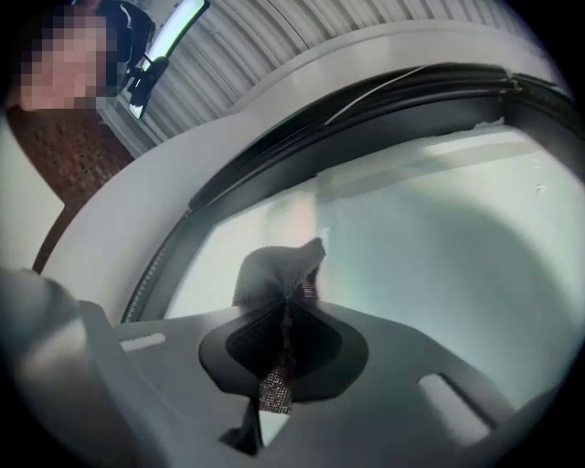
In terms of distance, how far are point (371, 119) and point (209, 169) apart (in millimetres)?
662

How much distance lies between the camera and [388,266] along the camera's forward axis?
91mm

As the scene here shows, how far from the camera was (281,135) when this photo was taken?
0.206 m

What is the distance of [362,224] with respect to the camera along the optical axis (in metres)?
0.129

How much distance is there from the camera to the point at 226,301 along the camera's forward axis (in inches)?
6.63

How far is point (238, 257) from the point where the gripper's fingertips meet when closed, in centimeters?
14.2

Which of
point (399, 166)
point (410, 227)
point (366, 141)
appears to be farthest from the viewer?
point (366, 141)

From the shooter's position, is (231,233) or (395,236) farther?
(231,233)

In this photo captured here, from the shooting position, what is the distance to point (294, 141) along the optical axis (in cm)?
19.6

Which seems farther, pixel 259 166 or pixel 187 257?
pixel 187 257

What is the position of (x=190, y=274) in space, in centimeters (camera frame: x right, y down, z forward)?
(-26.4, 11.2, 30.5)

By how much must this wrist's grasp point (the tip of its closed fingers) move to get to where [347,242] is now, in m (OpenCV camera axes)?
(0.061, -0.043, 0.020)

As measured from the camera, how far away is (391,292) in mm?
79

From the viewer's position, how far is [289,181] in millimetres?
264

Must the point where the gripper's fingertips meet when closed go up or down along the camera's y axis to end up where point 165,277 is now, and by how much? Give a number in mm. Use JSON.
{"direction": "down", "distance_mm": 66}

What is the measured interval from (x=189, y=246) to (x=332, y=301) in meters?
0.425

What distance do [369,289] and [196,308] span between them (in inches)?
10.50

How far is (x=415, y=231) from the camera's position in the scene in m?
0.092

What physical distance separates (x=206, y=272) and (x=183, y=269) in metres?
0.145

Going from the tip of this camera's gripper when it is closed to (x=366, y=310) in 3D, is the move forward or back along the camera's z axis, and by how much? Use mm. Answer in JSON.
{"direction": "back", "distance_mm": 24}

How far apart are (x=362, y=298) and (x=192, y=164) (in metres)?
0.714

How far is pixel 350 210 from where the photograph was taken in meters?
0.148

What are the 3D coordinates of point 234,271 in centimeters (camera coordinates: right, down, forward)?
(-8.9, 6.2, 20.1)

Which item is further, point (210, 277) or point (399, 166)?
point (210, 277)

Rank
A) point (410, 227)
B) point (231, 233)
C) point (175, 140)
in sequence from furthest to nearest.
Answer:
point (175, 140)
point (231, 233)
point (410, 227)

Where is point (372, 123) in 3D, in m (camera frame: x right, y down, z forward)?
(0.118, -0.158, 0.154)
